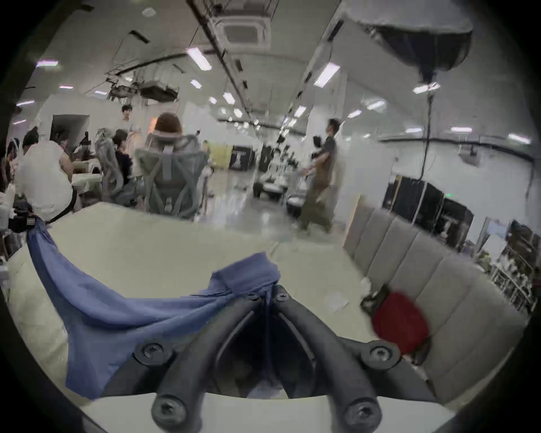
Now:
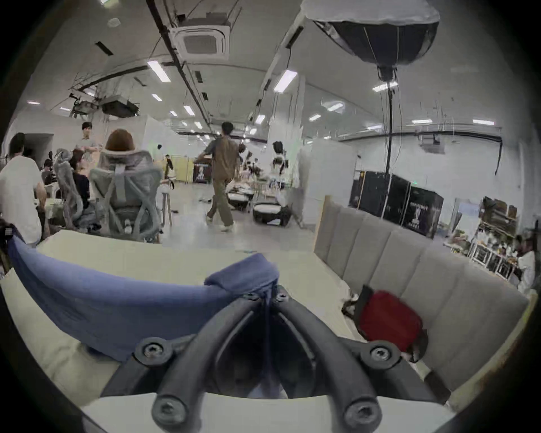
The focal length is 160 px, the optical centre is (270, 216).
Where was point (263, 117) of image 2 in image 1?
[303, 109]
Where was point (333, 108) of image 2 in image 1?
[373, 107]
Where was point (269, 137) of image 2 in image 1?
[308, 131]
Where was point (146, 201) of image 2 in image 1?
[190, 182]
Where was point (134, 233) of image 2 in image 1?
[173, 212]
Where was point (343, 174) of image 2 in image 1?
[379, 176]
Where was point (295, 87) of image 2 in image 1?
[336, 81]
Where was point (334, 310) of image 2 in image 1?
[353, 302]
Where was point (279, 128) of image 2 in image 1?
[318, 122]
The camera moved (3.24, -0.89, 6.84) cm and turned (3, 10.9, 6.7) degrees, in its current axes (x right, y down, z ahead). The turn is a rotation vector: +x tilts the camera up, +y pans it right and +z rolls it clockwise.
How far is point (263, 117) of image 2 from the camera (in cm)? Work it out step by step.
In image 1: (303, 109)
Lens distortion: too large to triangulate
Estimated depth: about 595.7 cm
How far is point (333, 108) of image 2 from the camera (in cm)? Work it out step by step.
In image 1: (373, 107)
Lens distortion: too large to triangulate
Estimated depth: about 578.6 cm
